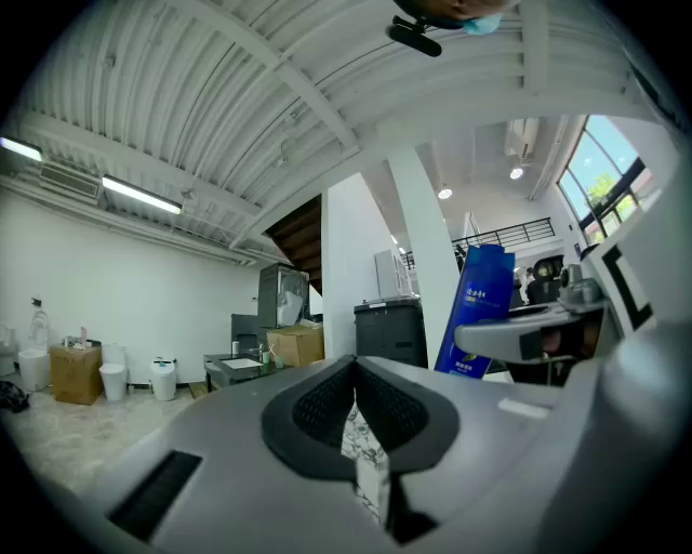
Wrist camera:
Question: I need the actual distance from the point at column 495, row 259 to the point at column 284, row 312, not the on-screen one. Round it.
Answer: roughly 209 cm

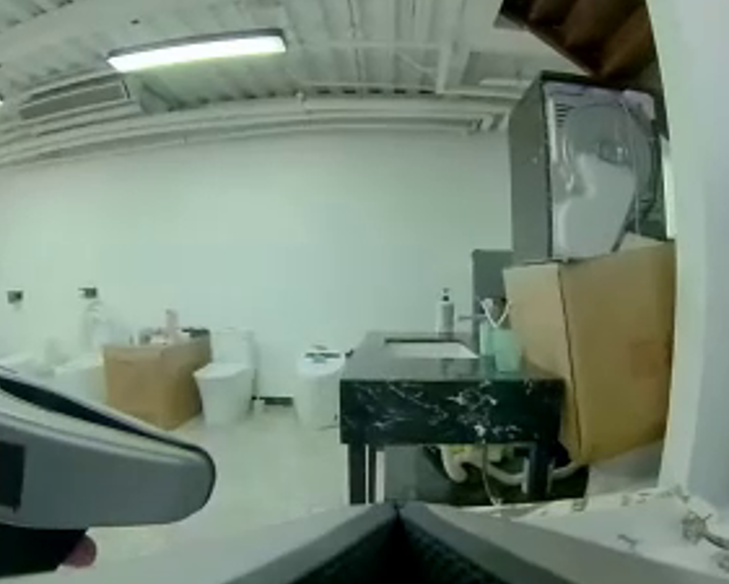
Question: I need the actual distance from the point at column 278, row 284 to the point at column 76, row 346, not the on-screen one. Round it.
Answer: roughly 224 cm

